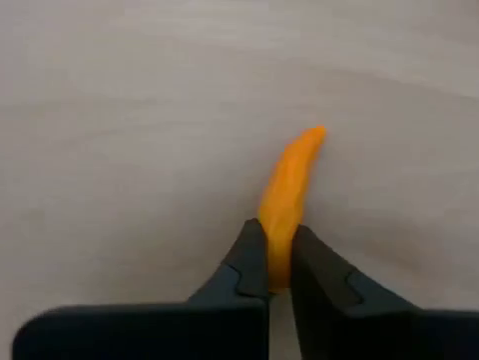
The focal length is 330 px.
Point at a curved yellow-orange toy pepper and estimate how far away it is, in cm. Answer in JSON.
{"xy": [284, 194], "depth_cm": 9.5}
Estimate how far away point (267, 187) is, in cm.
10.0
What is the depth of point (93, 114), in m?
0.108
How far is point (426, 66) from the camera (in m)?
0.107
